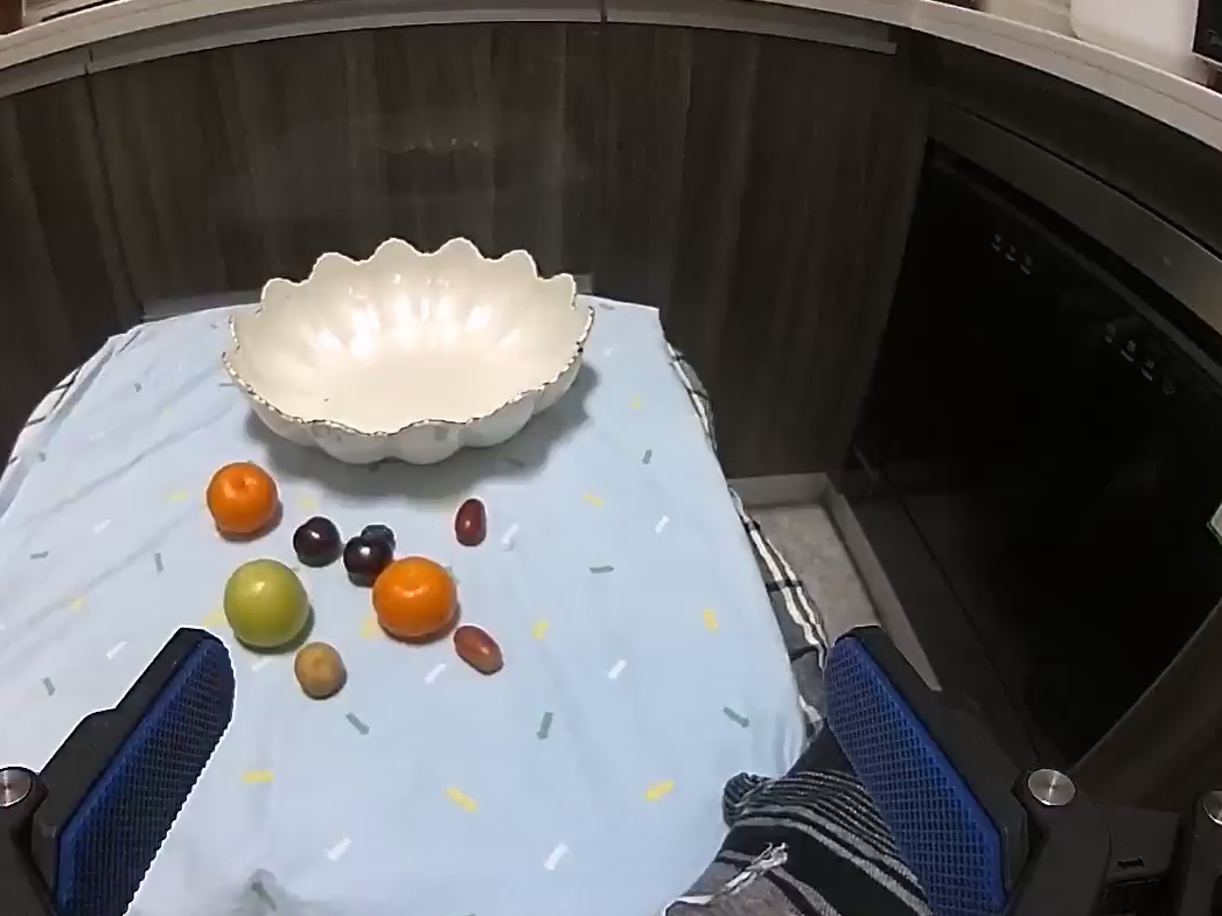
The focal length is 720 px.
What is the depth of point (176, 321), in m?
0.674
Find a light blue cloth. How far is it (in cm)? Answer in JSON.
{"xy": [442, 833], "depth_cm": 28.7}
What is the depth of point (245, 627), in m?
0.357
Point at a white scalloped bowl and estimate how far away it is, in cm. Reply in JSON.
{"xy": [403, 354], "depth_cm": 61.9}
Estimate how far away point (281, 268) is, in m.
0.823
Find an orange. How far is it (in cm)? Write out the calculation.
Pixel: (416, 601)
Endpoints: (372, 599), (456, 599)
Size in the image = 456 - 372 = 84 px
Physical size: about 4.5 cm
Depth = focal length * physical size / size in the image = 720 * 4.5 / 84 = 38.6 cm
